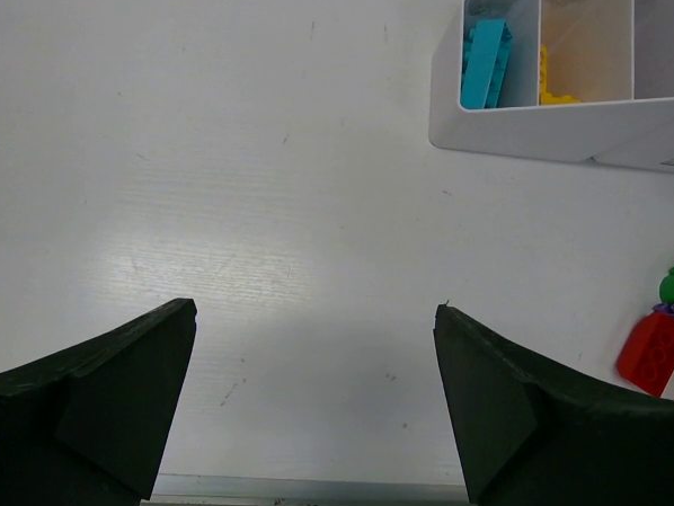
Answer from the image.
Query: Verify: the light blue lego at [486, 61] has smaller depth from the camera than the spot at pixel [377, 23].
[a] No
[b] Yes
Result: b
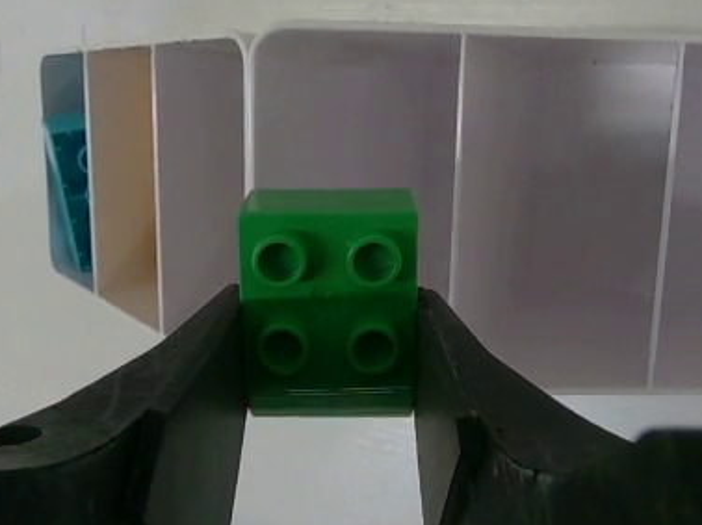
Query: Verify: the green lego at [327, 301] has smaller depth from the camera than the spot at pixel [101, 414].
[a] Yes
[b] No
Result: b
